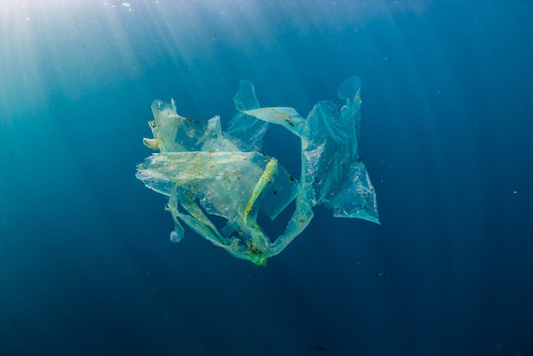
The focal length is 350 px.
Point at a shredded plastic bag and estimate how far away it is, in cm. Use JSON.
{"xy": [257, 175], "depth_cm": 62.9}
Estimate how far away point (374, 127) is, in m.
0.795
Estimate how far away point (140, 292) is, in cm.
85.5
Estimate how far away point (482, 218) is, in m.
0.825
